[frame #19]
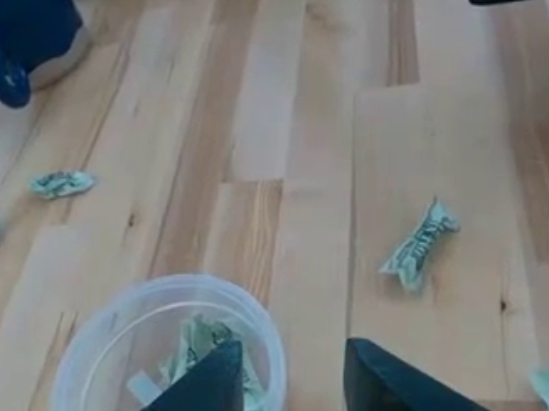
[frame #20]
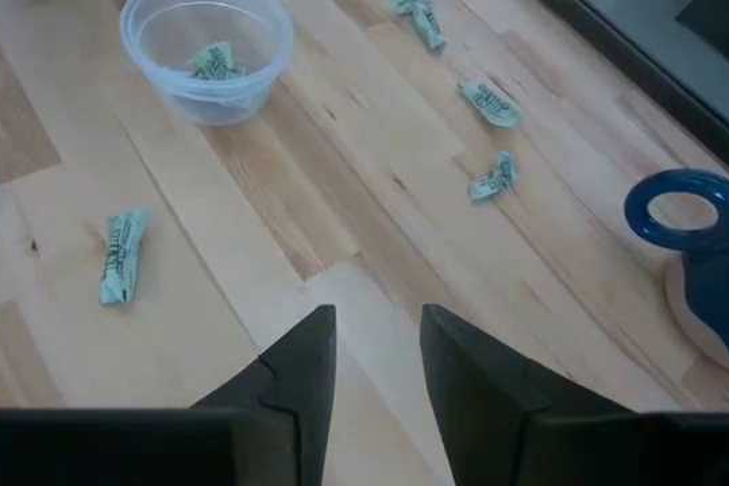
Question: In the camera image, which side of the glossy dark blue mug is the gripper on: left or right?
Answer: Left.

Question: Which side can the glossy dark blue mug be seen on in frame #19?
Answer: Left.

